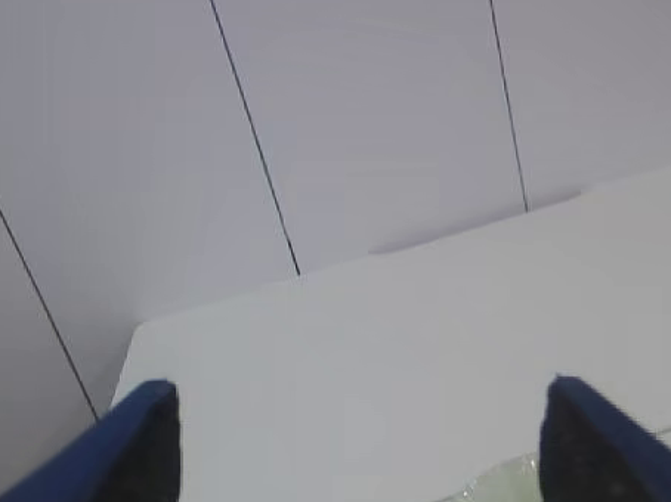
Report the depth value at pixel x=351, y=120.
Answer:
Somewhere near 43.9 inches.
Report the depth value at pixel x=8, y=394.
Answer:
Somewhere near 48.3 inches.
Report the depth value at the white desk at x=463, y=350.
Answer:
Somewhere near 34.9 inches.
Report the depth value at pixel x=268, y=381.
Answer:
Somewhere near 36.8 inches.
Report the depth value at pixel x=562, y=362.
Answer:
Somewhere near 32.1 inches.
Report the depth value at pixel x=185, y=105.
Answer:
Somewhere near 42.2 inches.
